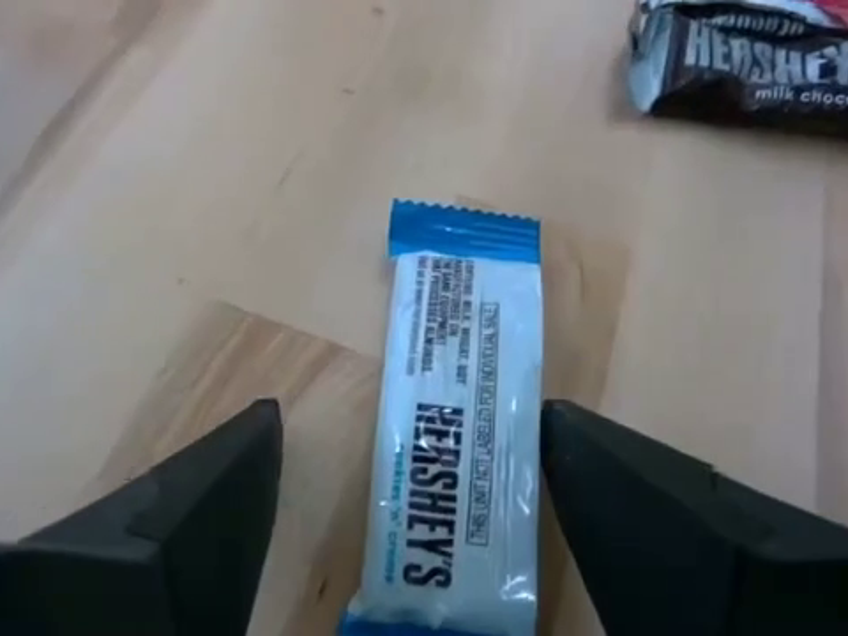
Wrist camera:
Q: The distance from the gripper fingertips to the blue-and-white candy is what? Reply in plain English.
A: About 0.3 inches.
